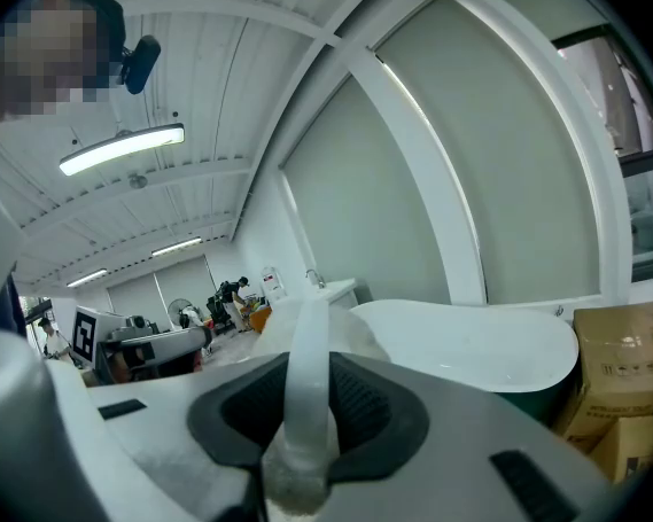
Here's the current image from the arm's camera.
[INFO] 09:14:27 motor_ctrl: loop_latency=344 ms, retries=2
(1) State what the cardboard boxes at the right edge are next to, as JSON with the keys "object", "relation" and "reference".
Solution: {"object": "cardboard boxes", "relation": "next to", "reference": "white basin"}
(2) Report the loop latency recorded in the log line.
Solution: 344 ms
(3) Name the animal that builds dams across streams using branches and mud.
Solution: The beaver
(4) Length of the straight line joining the tub @ (465, 343) and the spot at (414, 221)? Roughly is fine.
Solution: approx. 0.9 meters
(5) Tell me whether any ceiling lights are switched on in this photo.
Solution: Yes, they are on.
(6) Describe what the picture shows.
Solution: A wide-angle view of a bright white room with a curved gripper in the foreground, a smooth white basin, cardboard boxes on the right, and people and equipment in the background.
